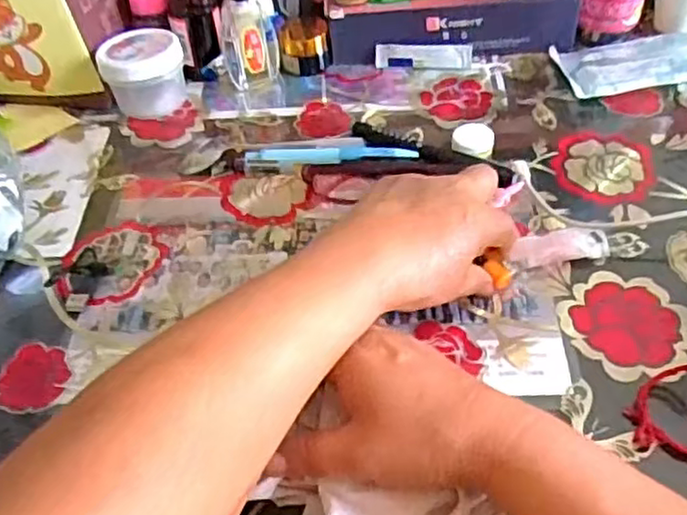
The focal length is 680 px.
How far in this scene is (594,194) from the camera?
1.584ft

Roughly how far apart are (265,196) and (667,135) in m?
0.31

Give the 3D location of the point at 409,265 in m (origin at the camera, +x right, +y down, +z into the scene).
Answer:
(0.034, 0.004, 0.343)

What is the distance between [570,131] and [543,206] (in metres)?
0.09

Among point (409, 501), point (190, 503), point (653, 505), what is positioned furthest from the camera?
point (409, 501)

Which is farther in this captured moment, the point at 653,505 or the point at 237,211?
the point at 237,211

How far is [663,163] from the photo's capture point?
1.630ft

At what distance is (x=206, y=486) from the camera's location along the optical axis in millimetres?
232

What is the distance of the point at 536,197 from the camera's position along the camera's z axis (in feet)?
1.57

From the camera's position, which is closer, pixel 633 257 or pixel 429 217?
pixel 429 217

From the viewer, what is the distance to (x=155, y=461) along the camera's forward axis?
21.5cm

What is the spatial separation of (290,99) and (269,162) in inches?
3.73

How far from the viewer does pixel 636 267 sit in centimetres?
43.4

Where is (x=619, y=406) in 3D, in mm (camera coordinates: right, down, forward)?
(151, 81, 363)

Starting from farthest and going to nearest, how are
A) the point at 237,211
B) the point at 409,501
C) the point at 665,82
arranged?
the point at 665,82, the point at 237,211, the point at 409,501

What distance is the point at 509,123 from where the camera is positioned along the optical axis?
1.781 ft

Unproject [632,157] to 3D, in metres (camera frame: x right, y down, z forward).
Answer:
(0.214, -0.074, 0.506)

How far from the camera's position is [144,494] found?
0.686 ft

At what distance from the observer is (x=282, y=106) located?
23.22 inches

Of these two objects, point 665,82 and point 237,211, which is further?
point 665,82

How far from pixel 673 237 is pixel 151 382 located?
0.36 m

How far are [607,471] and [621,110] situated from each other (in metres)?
0.36

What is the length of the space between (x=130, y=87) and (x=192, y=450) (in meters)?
0.42
